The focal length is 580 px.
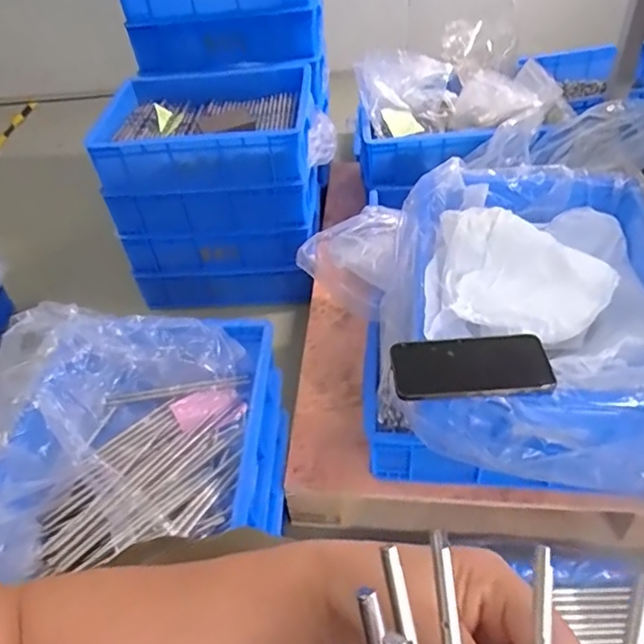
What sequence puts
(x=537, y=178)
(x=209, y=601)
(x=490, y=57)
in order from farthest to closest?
(x=490, y=57) > (x=537, y=178) > (x=209, y=601)

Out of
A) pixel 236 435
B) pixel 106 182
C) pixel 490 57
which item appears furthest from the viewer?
pixel 490 57

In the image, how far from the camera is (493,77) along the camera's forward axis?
1.13 metres

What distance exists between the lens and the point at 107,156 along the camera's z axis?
3.401ft

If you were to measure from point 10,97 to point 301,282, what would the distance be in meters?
1.71

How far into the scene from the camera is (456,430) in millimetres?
661

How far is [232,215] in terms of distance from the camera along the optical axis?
3.692 feet

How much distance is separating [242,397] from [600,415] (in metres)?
0.45

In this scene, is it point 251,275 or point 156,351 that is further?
point 251,275

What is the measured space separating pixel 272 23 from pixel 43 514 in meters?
0.97

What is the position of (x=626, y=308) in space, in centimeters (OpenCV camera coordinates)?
(37.2, -1.7, 72.1)

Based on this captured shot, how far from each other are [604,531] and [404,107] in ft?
2.81

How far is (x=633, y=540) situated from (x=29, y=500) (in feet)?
2.68

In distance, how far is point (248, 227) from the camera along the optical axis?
1.15 metres

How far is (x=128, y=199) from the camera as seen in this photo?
3.603 ft

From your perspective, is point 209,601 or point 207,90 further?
point 207,90

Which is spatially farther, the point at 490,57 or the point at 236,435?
the point at 490,57

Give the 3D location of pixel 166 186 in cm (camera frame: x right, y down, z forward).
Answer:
(-29.4, -25.8, 106.9)

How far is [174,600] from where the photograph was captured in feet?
1.04

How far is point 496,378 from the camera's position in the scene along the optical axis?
61.0 centimetres

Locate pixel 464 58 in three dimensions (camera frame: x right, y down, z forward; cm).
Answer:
(30.4, -56.4, 122.1)

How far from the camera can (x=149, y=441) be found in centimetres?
76.1

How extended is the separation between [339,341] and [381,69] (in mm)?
590
